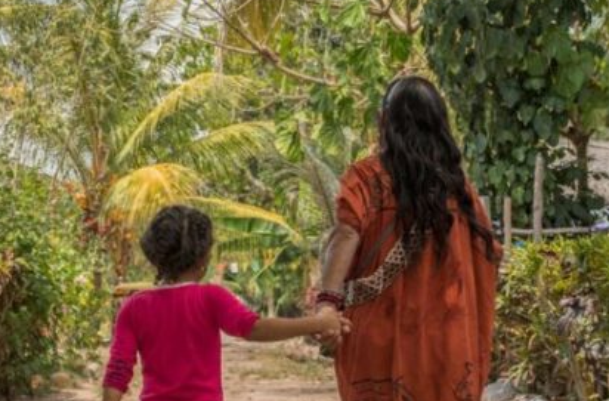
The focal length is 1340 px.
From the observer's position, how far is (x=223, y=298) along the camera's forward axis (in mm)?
4453

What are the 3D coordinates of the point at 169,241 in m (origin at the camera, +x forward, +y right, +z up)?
(4.43, -0.45, -0.14)

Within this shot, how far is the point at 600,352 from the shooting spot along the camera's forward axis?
7.32m

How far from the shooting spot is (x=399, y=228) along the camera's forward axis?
15.2 feet

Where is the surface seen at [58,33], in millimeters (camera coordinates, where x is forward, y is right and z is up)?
(21769, -3969, 2690)

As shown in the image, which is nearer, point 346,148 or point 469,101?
point 469,101

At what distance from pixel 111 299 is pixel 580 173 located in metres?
9.38

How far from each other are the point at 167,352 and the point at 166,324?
94mm

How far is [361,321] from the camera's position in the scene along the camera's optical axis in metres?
4.68

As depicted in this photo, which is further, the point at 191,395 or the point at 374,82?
the point at 374,82

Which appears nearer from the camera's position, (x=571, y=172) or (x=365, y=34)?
(x=571, y=172)

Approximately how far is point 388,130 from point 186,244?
2.78 feet

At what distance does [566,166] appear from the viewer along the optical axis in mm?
12305

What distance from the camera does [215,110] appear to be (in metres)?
21.8

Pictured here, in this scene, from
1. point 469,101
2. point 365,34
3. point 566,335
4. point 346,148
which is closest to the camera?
point 566,335

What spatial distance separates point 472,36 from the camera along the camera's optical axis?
1184 cm

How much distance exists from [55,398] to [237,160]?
10050 mm

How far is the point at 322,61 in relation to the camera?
57.4 feet

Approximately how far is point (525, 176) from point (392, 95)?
24.3 ft

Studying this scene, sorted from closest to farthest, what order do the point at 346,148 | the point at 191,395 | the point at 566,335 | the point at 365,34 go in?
the point at 191,395
the point at 566,335
the point at 365,34
the point at 346,148

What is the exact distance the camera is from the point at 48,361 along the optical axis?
12.6 meters

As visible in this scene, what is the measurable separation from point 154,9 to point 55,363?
8145mm

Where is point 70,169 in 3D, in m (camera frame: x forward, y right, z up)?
(21.98, -3.83, 0.51)
